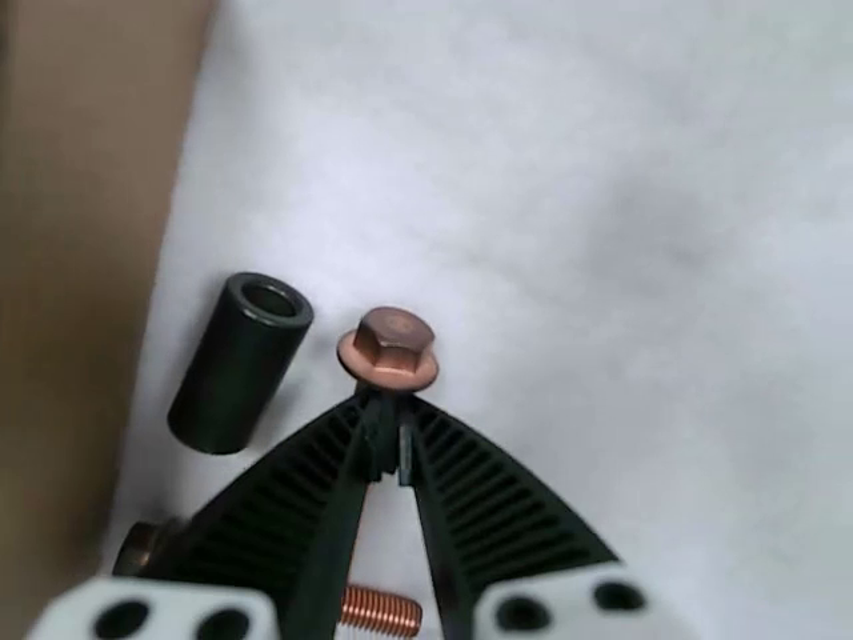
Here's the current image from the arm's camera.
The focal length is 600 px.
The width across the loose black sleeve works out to 0.7 in.
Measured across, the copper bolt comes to 0.8 in.
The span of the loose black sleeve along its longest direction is 1.5 in.
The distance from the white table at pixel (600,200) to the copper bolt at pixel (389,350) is 1.9 in.
